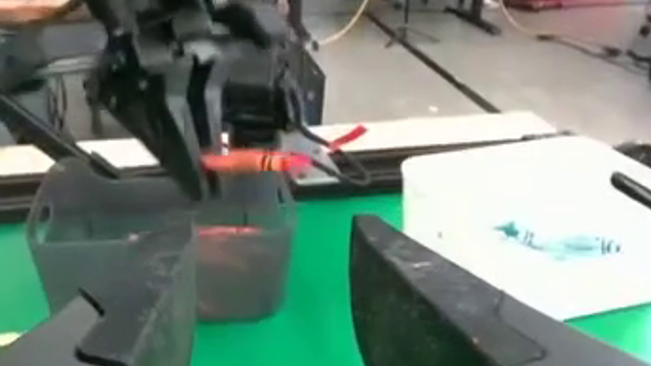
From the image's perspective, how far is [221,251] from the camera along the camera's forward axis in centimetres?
42.9

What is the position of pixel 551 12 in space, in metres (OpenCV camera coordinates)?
(1.606, -1.244, 4.686)

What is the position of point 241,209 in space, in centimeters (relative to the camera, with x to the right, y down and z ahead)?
(-7.8, 2.4, 56.3)

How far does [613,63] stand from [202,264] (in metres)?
3.84

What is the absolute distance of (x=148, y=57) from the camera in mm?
296

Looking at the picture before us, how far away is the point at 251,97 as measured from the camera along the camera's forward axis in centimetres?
57.8

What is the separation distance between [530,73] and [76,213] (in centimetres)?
342.2

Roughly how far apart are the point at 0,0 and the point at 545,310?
1511 mm

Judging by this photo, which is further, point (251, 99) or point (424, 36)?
point (424, 36)

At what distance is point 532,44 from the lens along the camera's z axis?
4116 millimetres

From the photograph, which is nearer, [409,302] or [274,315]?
[409,302]

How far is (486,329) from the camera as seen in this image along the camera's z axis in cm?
7.2

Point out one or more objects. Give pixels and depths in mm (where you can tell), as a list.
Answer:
- crayon (259, 162)
- dark bin (247, 275): 446 mm

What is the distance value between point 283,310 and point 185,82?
226 mm

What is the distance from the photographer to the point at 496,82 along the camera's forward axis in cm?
341.6

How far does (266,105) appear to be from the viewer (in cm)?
58.3

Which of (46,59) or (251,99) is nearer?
(46,59)

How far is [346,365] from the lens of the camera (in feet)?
1.43
